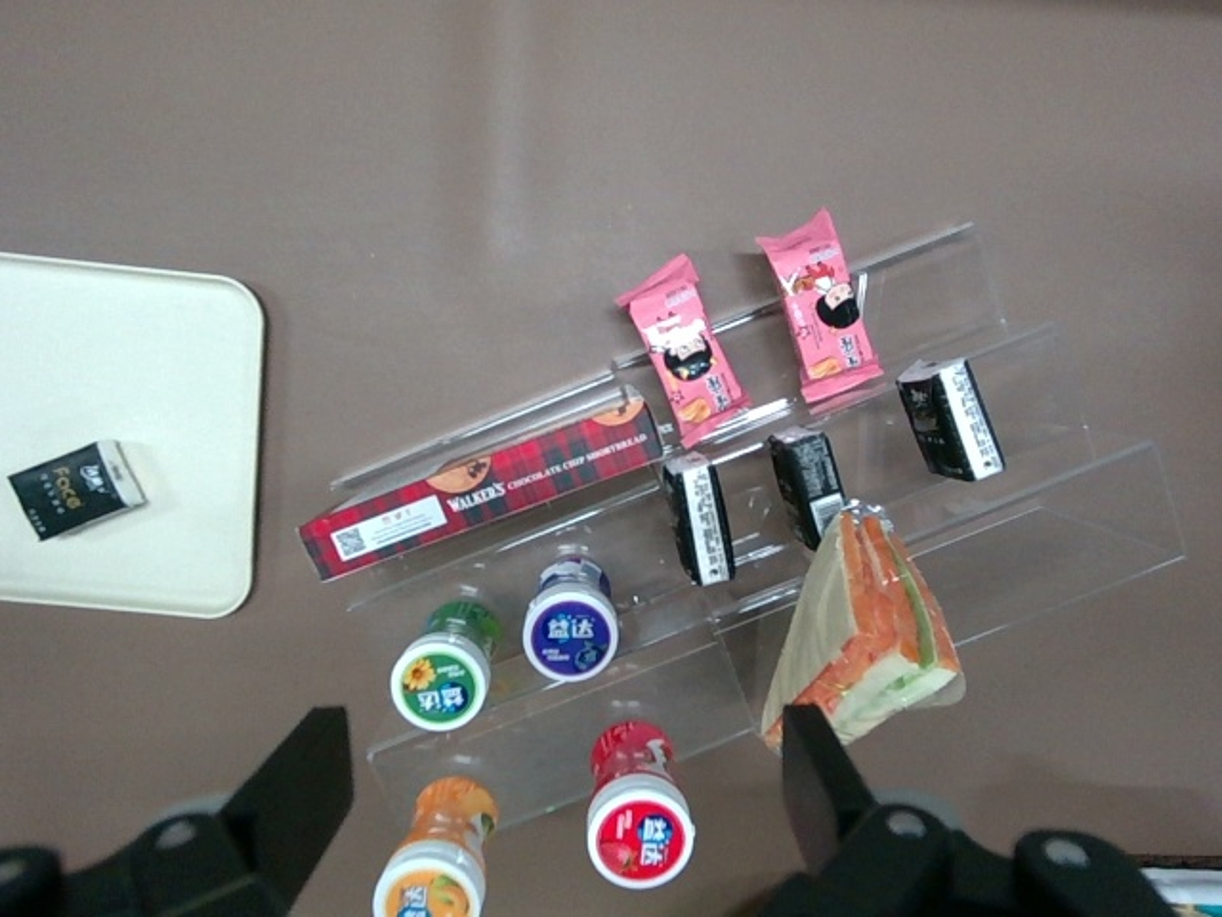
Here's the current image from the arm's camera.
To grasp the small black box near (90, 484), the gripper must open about 0.050 m.
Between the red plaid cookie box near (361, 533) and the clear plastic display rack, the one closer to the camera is the red plaid cookie box.
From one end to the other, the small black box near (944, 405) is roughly 0.076 m.
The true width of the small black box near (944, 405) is 0.046 m.
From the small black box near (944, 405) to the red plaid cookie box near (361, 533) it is 0.370 m.
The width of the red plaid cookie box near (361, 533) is 0.042 m.
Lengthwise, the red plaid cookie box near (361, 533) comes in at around 0.236 m.
